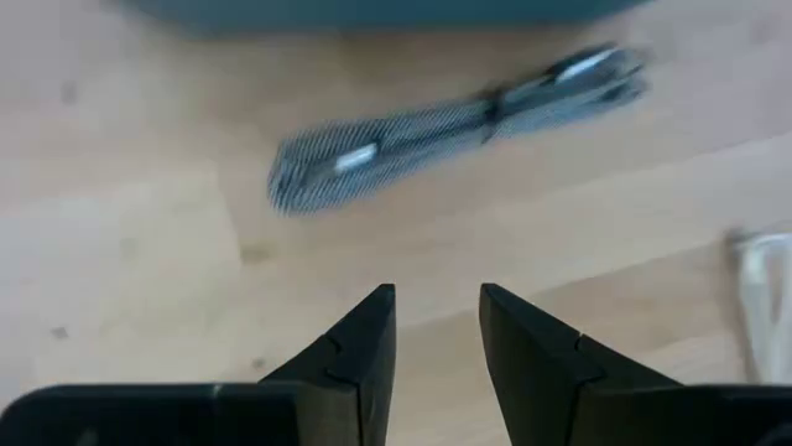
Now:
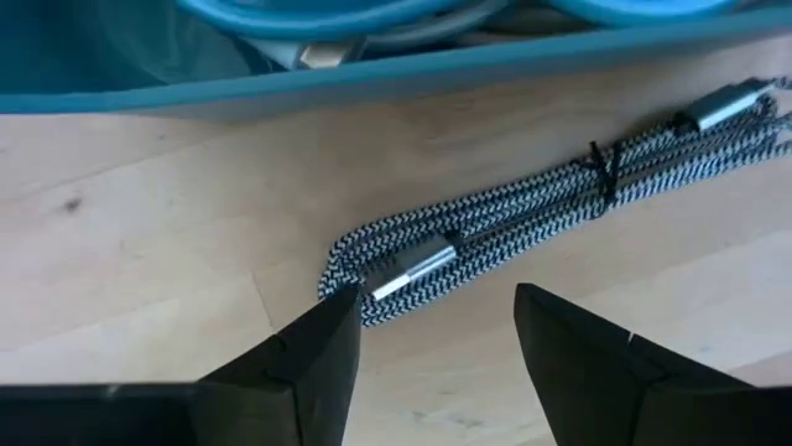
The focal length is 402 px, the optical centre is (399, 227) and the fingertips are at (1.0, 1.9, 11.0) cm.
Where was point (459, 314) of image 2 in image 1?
[378, 211]
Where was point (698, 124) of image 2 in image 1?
[563, 71]
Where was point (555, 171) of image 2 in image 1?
[455, 102]
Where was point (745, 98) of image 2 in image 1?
[598, 54]
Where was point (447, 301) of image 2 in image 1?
[367, 199]
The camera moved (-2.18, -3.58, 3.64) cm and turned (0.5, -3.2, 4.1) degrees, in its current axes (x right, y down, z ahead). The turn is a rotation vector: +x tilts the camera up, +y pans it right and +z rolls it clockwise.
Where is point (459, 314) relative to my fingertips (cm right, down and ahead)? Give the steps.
In image 1: (378, 211)
Lens distortion: small
With the camera's turn undone = (378, 211) rotated by (-0.5, 3.2, -4.1) degrees = (399, 215)
Parallax in y = 215 − 314 = -99 px
Pixels from centre = 215 − 227 = -12 px
Depth = (focal length × move down − pixels from centre × move ahead) ÷ parallax = (402 × (-3.58) − (-12) × 3.64) ÷ (-99) = (-1439.16 − (-43.68)) ÷ (-99) = -1395.48 ÷ (-99) = 14.1 cm
Right of the camera = (x − centre x) × depth ÷ focal length = (459 − 399) × 14.1 ÷ 402 = 2.1 cm
Down from the camera = (y − centre y) × depth ÷ focal length = (314 − 227) × 14.1 ÷ 402 = 3.1 cm
Offset = (right, down, depth) − fingertips = (2.1, 3.1, 14.1) − (1.0, 1.9, 11.0) = (1.1, 1.2, 3.1) cm
Is that point where the fingertips would close? no
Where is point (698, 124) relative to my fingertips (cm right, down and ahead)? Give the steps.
In image 1: (563, 71)
Lens distortion: small
With the camera's turn undone = (563, 71) rotated by (-0.5, 3.2, -4.1) degrees = (577, 59)
Parallax in x = 577 − 698 = -121 px
Pixels from centre = 577 − 399 = 178 px
Depth = (focal length × move right − pixels from centre × move ahead) ÷ parallax = (402 × (-2.18) − 178 × 3.64) ÷ (-121) = (-876.36 − 647.92) ÷ (-121) = -1524.28 ÷ (-121) = 12.6 cm
Right of the camera = (x − centre x) × depth ÷ focal length = (698 − 399) × 12.6 ÷ 402 = 9.4 cm
Down from the camera = (y − centre y) × depth ÷ focal length = (124 − 227) × 12.6 ÷ 402 = -3.2 cm
Offset = (right, down, depth) − fingertips = (9.4, -3.2, 12.6) − (1.0, 1.9, 11.0) = (8.4, -5.1, 1.6) cm
Is that point where the fingertips would close? no
